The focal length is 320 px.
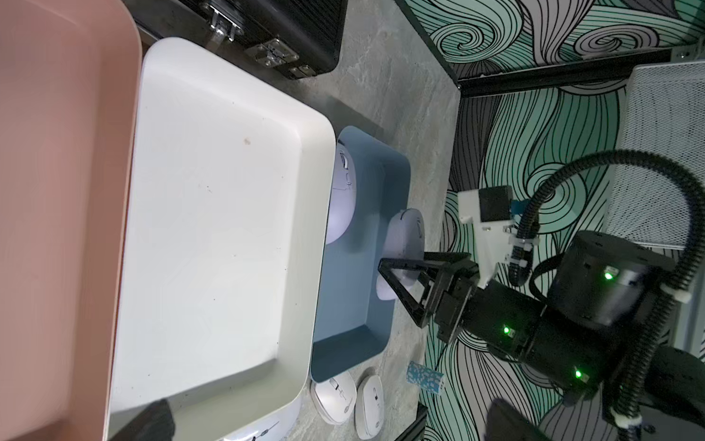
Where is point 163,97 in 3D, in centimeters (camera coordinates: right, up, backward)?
(-13.7, 8.3, -22.2)

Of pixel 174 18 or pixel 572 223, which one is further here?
pixel 572 223

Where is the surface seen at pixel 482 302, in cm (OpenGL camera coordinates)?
(12.4, -7.5, -31.5)

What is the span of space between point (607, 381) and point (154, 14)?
42.8 cm

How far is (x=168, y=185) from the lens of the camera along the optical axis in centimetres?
23.0

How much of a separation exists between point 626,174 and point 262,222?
2.037ft

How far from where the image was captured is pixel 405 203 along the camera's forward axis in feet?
1.591

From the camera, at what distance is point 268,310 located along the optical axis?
0.326 m

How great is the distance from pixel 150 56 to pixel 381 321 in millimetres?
417

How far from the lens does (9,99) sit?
15.8 cm

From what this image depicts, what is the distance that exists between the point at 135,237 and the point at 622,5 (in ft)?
2.331

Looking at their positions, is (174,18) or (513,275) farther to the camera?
(513,275)

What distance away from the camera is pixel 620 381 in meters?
0.250

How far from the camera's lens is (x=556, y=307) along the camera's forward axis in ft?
0.903

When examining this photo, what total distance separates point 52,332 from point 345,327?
13.02 inches

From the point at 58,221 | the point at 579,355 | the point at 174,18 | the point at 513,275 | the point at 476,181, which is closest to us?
the point at 58,221

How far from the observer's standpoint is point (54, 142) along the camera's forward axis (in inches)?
6.86

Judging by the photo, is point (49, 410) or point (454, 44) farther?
point (454, 44)

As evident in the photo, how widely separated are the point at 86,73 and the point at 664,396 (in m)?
0.440

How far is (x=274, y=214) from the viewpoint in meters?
0.319

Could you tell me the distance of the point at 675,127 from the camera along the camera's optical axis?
21.88 inches

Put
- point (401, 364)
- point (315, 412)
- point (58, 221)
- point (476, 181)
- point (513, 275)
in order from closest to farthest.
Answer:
point (58, 221)
point (513, 275)
point (315, 412)
point (401, 364)
point (476, 181)

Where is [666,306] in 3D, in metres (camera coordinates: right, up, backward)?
(0.213, -0.055, -0.233)
